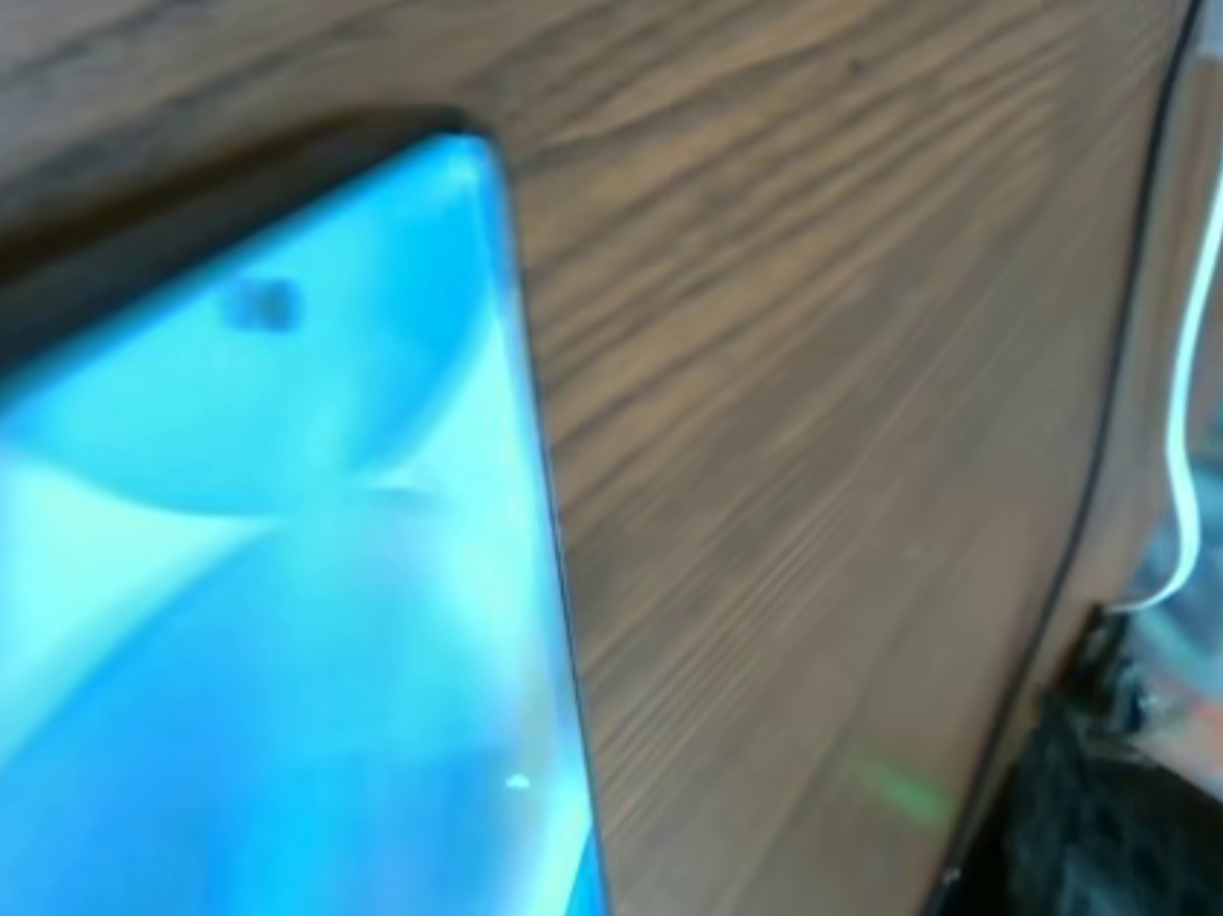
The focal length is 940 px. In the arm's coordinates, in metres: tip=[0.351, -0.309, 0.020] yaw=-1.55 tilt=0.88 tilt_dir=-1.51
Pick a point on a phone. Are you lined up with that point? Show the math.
Phone: at (160, 642)
Spot straight below the gripper: (492, 644)
Offset right in the image ≈ -0.036 m
Offset up in the image ≈ 0.025 m
Image right, in the arm's axes = (cos(yaw), sin(yaw)) = (cos(-1.55), sin(-1.55)) = (0.021, -1.000)
Image up, in the arm's axes = (-sin(yaw), cos(yaw)) = (1.000, 0.021)
Move = offset right * image right + offset up * image up = -0.036 * (0.021, -1.000) + 0.025 * (1.000, 0.021) = (0.024, 0.037) m
New position = tip + move = (0.351, -0.309) + (0.024, 0.037) = (0.375, -0.272) m
Length of the move = sqrt(0.024^2 + 0.037^2) = 0.044 m
Lined up (within 0.02 m)? 0.044 >= 0.02, so no
